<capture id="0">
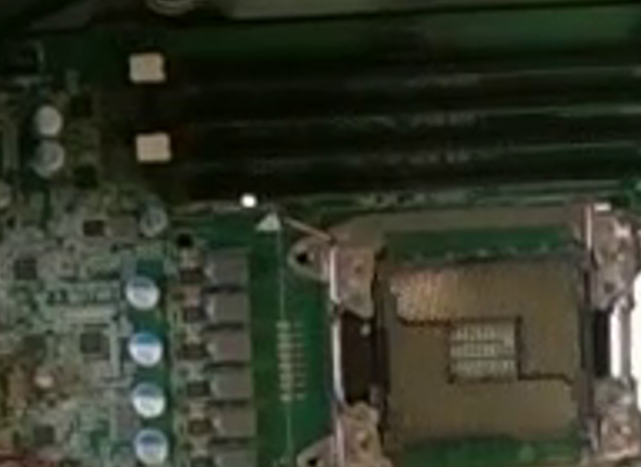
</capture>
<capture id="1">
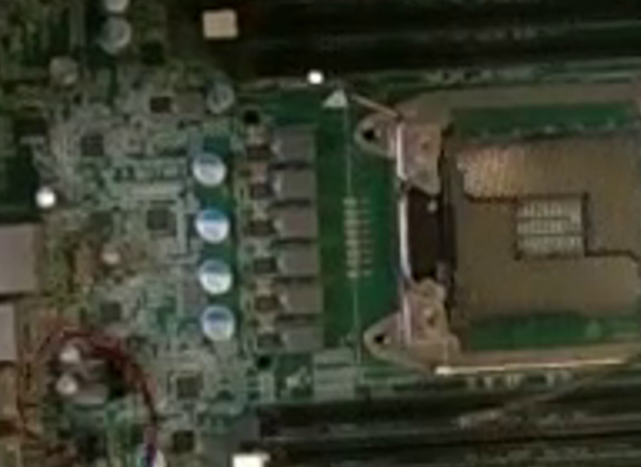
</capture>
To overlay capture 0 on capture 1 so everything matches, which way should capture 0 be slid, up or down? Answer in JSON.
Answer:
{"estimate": "up"}
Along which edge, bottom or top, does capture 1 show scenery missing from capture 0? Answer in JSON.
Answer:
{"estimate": "bottom"}
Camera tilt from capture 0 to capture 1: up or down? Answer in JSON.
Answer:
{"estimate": "down"}
